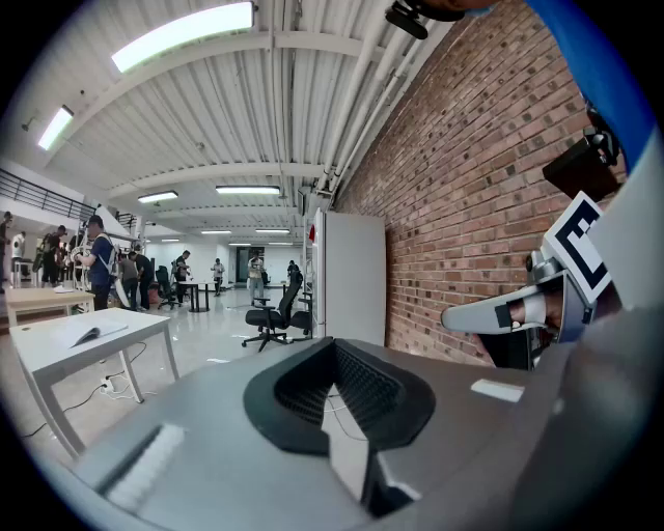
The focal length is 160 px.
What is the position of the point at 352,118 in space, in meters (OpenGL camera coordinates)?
(0.268, 1.733, -1.460)

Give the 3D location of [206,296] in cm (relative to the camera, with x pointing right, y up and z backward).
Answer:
(-329.0, -87.6, -352.0)

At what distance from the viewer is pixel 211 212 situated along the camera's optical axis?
3857 mm

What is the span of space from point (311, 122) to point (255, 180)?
1.825m

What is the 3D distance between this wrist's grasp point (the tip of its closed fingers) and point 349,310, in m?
1.062

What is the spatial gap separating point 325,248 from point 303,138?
179.5 centimetres

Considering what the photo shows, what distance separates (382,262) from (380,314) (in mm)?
411

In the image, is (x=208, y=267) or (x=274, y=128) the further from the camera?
(x=208, y=267)

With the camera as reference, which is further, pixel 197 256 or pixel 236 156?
pixel 197 256

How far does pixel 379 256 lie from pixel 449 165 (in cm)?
77.7

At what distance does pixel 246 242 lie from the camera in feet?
15.704

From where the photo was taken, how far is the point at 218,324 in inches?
101.76

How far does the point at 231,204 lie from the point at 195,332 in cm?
340.6

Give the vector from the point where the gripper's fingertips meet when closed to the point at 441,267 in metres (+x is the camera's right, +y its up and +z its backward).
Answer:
(0.625, 0.033, -0.668)

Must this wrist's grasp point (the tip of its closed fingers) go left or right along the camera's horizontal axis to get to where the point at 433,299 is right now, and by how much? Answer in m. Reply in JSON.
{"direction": "right", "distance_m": 0.613}

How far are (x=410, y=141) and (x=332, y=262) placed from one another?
43.85 inches

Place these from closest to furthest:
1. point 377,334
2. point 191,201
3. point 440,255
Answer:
point 440,255 < point 377,334 < point 191,201

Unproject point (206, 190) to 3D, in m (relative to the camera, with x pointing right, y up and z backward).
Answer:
(-2.885, 1.726, -2.919)

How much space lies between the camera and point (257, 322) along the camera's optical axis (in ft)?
5.742

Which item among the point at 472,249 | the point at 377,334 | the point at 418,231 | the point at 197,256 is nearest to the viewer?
the point at 472,249

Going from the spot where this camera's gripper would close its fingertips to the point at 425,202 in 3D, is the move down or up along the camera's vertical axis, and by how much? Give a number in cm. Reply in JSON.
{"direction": "up", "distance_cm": 44.5}

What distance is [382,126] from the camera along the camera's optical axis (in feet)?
4.229

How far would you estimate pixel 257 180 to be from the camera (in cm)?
285.3

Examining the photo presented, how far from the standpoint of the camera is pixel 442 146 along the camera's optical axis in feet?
2.208

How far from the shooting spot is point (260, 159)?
7.222 feet

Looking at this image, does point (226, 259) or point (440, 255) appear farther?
point (226, 259)

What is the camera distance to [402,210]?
1.127 meters
